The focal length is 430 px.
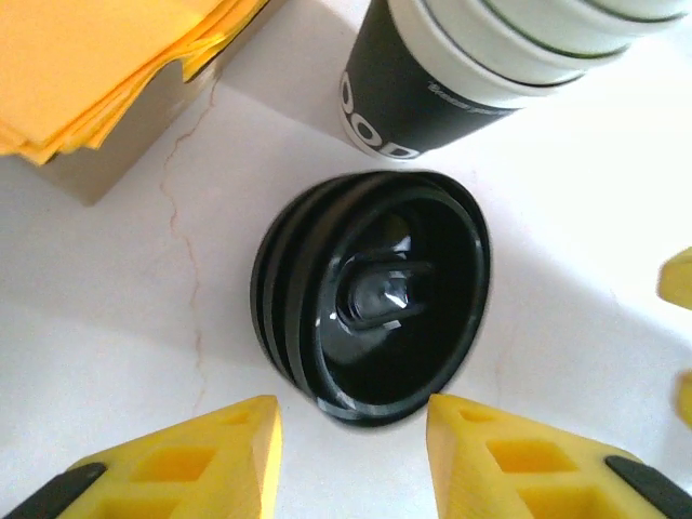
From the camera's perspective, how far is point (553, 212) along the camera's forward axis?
27.2 cm

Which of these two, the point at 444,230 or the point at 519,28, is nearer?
the point at 519,28

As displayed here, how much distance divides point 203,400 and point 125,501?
5.74 inches

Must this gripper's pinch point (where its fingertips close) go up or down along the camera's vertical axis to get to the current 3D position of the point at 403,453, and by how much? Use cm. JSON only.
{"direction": "down", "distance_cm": 6.8}

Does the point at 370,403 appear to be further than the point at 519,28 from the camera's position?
Yes

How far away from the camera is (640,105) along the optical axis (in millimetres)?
309

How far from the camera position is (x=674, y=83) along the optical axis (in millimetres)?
323

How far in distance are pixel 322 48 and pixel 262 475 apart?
0.724 ft

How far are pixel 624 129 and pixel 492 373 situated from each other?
203 mm

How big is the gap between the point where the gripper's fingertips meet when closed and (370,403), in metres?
0.06

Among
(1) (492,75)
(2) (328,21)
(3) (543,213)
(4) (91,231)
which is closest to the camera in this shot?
(1) (492,75)

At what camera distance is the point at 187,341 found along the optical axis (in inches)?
7.74

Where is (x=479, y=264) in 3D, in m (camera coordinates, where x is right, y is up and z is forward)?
(0.052, -0.002, 0.166)

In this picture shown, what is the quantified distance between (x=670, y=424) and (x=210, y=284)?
12.38 inches

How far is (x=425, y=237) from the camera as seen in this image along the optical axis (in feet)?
0.56

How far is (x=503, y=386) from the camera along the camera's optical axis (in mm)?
247

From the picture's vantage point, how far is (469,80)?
137 mm

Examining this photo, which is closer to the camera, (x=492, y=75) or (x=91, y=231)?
(x=492, y=75)

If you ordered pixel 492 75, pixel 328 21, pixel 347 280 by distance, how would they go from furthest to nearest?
pixel 328 21
pixel 347 280
pixel 492 75

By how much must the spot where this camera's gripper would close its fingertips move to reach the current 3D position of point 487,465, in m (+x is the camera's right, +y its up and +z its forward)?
(0.019, 0.004, -0.031)

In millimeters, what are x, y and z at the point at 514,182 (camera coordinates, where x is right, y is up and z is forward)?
(105, 48, 265)

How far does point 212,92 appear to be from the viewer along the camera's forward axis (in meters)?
0.21

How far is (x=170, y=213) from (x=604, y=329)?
0.27 metres

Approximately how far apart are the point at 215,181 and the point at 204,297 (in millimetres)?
57

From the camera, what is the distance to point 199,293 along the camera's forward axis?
0.20 m

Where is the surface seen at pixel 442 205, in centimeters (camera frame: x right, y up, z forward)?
(3.4, 1.9, 15.0)

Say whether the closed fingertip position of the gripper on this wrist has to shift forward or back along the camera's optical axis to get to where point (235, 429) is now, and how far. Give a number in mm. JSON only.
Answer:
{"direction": "back", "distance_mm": 19}
